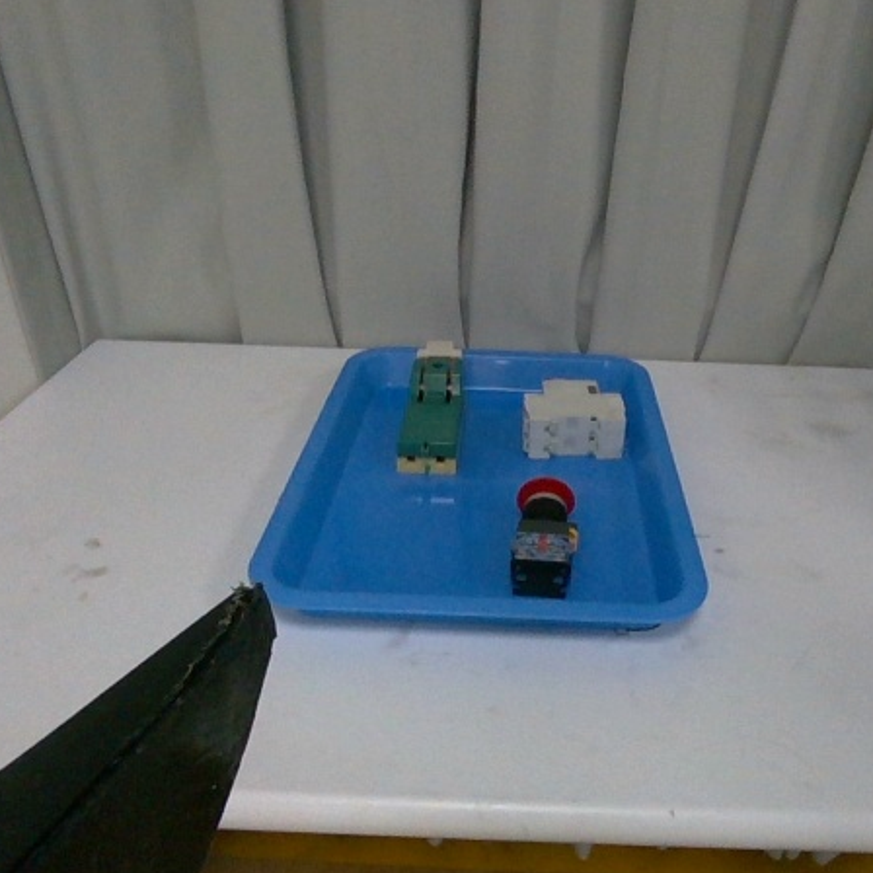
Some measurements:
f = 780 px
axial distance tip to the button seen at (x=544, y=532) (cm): 29.8
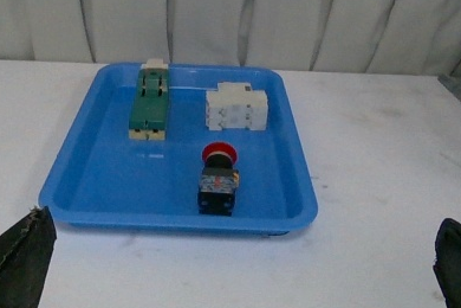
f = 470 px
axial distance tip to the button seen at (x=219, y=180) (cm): 29.1
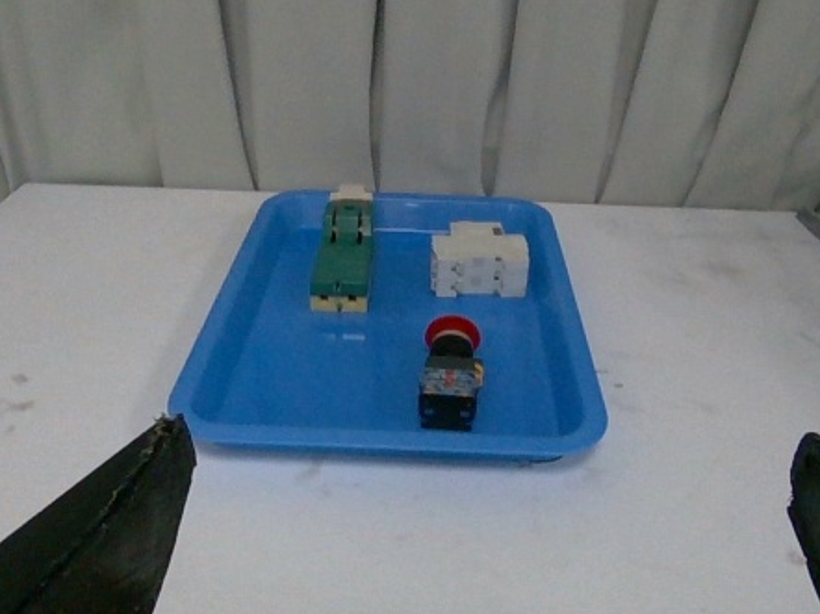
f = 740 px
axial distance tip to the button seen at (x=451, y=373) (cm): 29.1
